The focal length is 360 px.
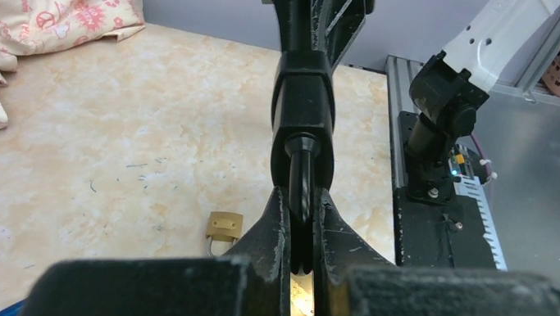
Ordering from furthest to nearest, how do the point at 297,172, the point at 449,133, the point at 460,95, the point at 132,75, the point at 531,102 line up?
the point at 531,102 > the point at 132,75 > the point at 449,133 > the point at 460,95 > the point at 297,172

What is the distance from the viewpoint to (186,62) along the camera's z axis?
64.4cm

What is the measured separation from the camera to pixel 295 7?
6.78 inches

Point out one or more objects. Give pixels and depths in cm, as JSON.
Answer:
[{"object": "thin black stub", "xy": [301, 168], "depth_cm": 12.7}]

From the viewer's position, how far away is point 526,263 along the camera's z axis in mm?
410

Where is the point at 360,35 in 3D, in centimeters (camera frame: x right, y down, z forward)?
(17.3, -26.3, 74.3)

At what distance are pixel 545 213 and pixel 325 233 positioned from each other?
0.525m

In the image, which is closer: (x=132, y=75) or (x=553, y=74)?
(x=132, y=75)

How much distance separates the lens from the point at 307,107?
5.56 inches

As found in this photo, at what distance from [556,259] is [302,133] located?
460mm

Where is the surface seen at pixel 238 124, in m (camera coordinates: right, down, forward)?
(-0.062, -0.051, 0.537)

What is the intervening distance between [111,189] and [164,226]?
3.31 inches

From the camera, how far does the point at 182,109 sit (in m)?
0.548

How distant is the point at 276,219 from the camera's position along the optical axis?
110 mm

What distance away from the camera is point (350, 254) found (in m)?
0.084

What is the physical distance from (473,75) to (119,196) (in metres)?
0.439

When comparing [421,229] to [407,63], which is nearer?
[421,229]

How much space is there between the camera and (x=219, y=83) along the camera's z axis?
608 mm
